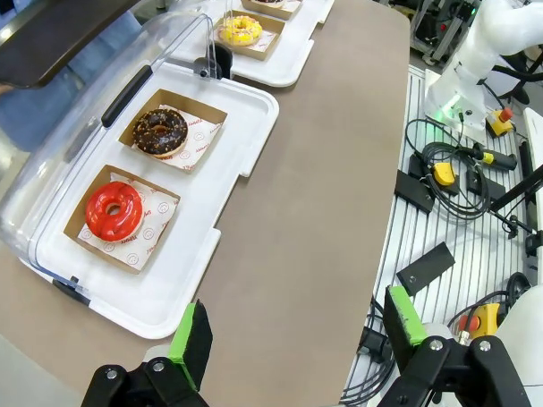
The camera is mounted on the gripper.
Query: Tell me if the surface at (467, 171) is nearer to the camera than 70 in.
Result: Yep.
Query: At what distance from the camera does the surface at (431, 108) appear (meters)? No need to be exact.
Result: About 0.86 m.
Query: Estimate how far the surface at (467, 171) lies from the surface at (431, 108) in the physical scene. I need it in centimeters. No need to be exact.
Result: About 22 cm.
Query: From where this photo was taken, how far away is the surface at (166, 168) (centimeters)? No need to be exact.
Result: About 50 cm.
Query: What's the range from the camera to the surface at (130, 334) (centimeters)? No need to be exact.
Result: About 40 cm.
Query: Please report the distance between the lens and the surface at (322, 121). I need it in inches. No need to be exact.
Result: About 23 in.
